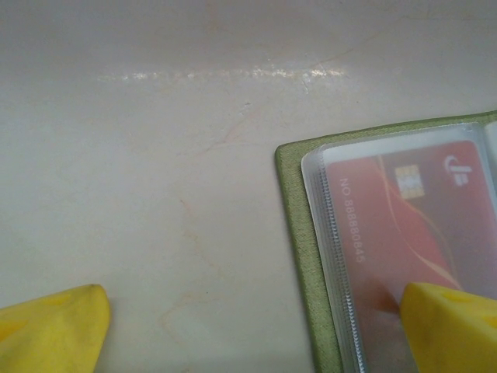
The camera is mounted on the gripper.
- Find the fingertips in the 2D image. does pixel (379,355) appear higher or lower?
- lower
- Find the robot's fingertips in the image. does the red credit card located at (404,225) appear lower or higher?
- higher
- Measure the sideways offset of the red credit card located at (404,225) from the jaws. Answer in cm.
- right: 4.9 cm
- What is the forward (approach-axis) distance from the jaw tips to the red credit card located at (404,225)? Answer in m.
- around 0.016 m
